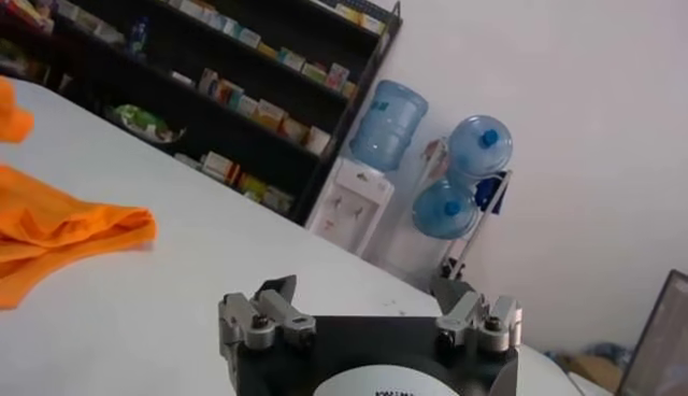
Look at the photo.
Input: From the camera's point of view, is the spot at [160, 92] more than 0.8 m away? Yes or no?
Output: yes
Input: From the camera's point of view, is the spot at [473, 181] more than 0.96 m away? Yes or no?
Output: yes
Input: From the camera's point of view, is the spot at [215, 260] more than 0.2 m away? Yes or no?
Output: yes
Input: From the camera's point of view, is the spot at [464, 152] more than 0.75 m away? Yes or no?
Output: yes
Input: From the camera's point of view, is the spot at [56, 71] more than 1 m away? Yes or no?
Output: yes
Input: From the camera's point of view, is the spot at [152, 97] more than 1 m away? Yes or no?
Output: yes
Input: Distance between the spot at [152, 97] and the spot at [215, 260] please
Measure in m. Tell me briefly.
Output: Just about 1.99 m.
